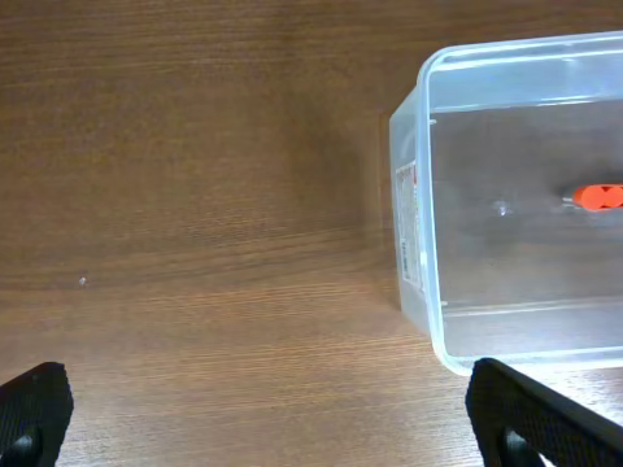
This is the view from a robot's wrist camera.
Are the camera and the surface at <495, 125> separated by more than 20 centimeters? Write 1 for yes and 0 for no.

1

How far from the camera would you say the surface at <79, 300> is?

31.5 centimeters

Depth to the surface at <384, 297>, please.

34.0 centimeters

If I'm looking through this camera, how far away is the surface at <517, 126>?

34.7 centimeters

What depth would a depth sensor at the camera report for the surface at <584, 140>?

35.2 centimeters

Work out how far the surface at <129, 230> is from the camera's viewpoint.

31.8 centimeters

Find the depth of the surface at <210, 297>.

32.6 centimeters

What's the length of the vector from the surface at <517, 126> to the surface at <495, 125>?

1.8 centimeters

